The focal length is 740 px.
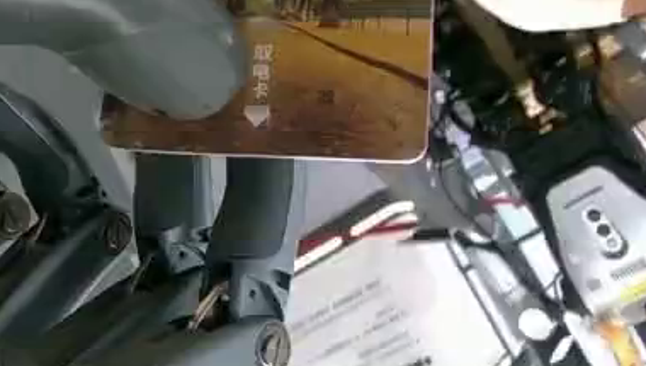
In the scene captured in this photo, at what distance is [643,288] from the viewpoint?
1762mm

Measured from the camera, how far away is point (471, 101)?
1963 mm

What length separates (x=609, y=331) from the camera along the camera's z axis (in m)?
1.828

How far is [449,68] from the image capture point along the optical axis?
199.9 centimetres

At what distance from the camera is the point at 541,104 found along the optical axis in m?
1.833

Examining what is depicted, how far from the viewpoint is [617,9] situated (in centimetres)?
79.7

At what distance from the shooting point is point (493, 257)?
1995 mm
